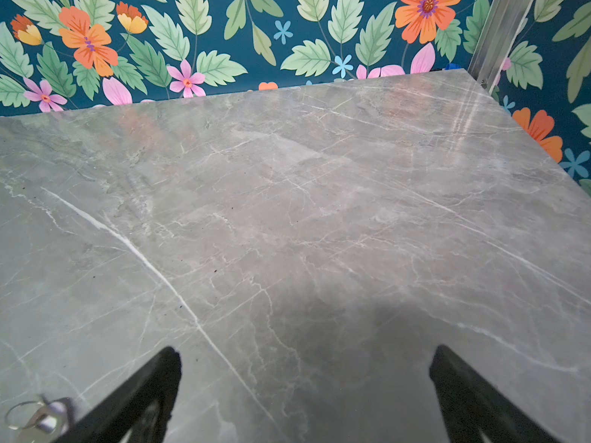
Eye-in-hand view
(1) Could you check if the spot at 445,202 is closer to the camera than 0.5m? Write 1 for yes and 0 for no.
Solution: 1
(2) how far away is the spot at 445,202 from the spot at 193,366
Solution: roughly 0.230m
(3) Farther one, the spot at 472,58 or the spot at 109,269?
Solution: the spot at 472,58
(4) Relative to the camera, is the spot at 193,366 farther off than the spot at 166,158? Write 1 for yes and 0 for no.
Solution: 0
